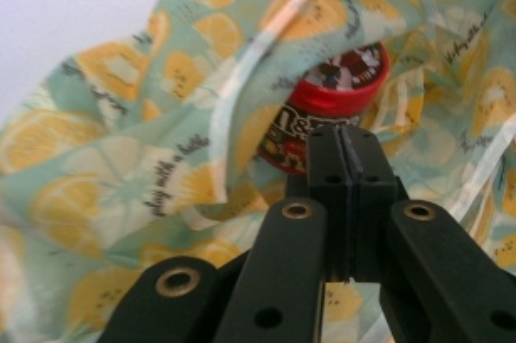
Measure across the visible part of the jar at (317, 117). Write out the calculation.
Real size: about 8.4 cm
Edge pixels: (282, 169), (367, 45)
Apparent size = sqrt((367 - 282)^2 + (169 - 45)^2) = 150 px
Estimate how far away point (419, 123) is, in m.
0.24
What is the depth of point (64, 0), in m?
0.26
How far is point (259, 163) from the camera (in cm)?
22.2
